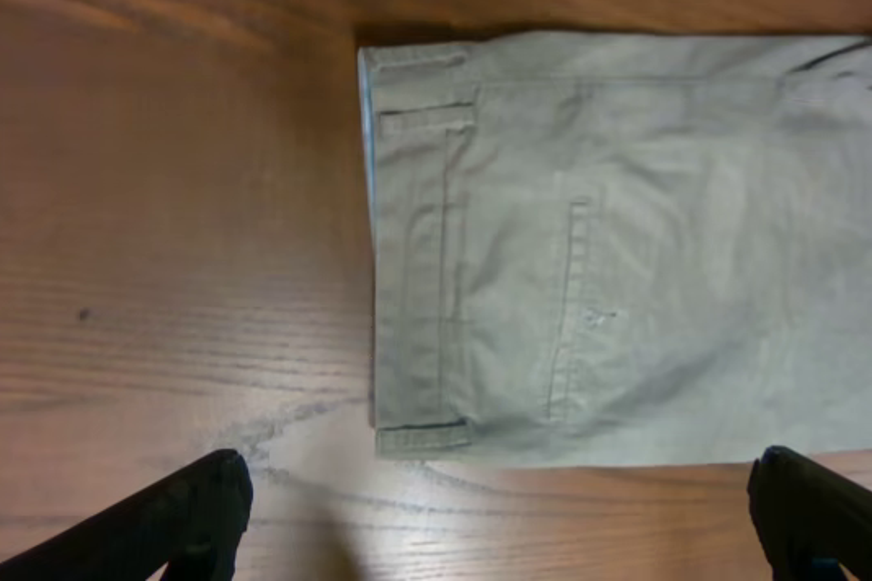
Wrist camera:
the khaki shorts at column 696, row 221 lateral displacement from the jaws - Right: 4.7 inches.
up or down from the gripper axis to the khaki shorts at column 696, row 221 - Down.
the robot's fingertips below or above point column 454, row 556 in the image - Above.
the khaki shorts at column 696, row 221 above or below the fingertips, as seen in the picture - Above.
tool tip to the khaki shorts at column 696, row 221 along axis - 9.4 inches.
